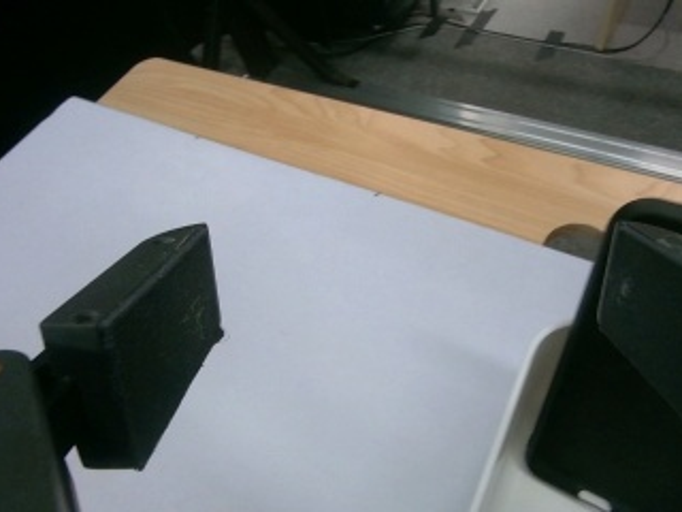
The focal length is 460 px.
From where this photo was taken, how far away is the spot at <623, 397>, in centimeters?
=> I'd say 18 centimeters.
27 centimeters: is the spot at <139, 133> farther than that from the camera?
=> yep
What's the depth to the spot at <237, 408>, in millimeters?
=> It's 303 millimeters away.
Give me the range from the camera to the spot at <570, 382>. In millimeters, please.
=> I'd say 186 millimeters.
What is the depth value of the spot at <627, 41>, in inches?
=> The depth is 48 inches.
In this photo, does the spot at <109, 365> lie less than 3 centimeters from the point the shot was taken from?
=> nope
